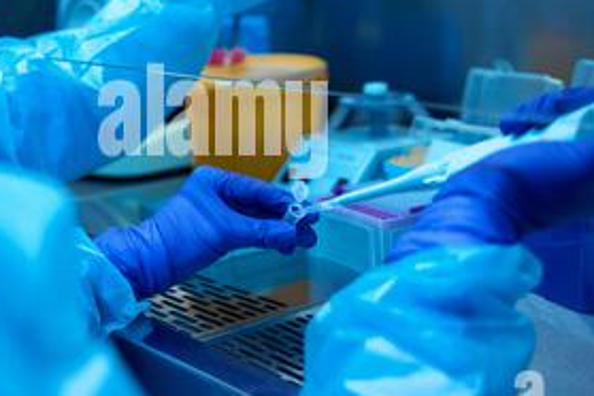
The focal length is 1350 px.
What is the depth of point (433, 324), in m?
0.766
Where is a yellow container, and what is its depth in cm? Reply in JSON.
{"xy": [256, 111], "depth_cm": 120.6}
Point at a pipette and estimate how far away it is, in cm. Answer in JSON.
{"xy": [475, 154], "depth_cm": 87.6}
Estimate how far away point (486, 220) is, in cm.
80.1
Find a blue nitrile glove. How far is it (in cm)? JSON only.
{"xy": [539, 177], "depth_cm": 80.5}
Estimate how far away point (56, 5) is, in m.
1.646
